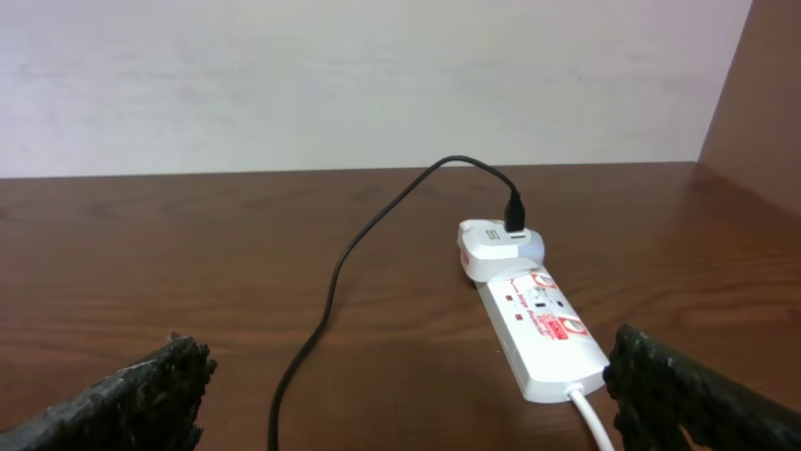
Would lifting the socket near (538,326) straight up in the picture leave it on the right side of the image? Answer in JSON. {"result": "yes"}
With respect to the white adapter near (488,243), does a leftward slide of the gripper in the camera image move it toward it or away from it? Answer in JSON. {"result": "away from it"}
